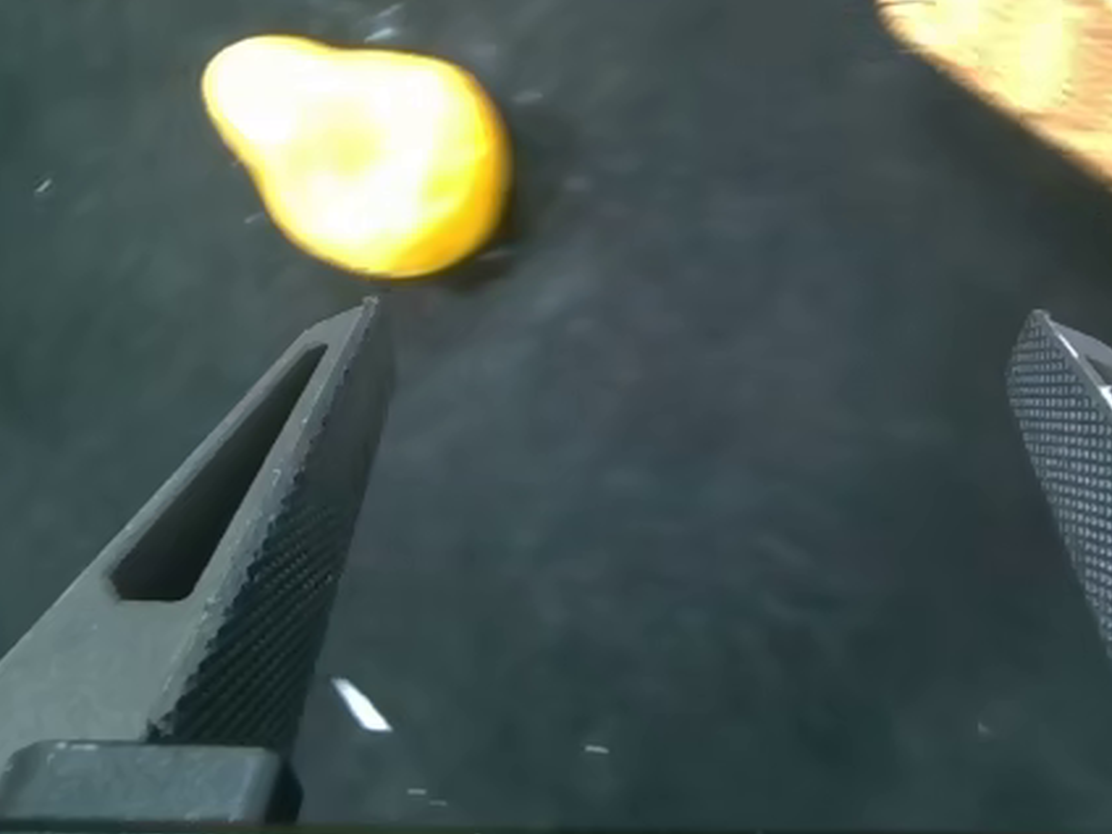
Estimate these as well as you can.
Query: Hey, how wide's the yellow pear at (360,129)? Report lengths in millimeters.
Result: ~80 millimeters
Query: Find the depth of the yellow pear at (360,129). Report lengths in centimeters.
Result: ~25 centimeters
